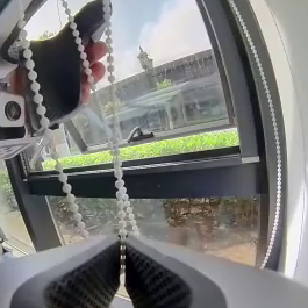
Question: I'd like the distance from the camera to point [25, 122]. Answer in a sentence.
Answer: Point [25, 122] sits 0.143m from the camera.

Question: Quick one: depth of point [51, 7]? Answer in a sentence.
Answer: Point [51, 7] lies at roughly 0.511m from the camera.

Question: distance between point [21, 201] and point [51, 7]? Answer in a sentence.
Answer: The distance separating point [21, 201] and point [51, 7] is roughly 0.866m.

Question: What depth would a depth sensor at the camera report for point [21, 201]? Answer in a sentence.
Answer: The distance between the lens and point [21, 201] is 0.650m.

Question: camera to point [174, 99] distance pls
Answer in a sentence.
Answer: From the lens, point [174, 99] is about 0.670m away.

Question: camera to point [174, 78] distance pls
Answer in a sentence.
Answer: The camera's distance to point [174, 78] comes out to 0.633m.

